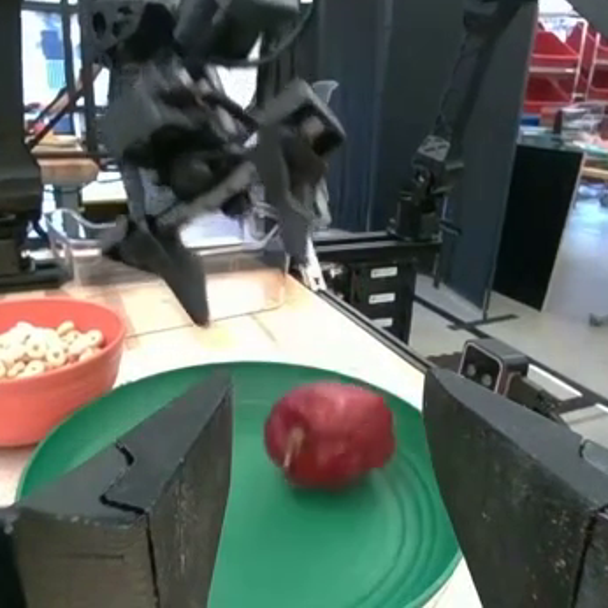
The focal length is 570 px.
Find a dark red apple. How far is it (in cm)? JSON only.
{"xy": [327, 431], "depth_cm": 34.0}
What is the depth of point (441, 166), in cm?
85.3
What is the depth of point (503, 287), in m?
3.242
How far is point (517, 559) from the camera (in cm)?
7.3
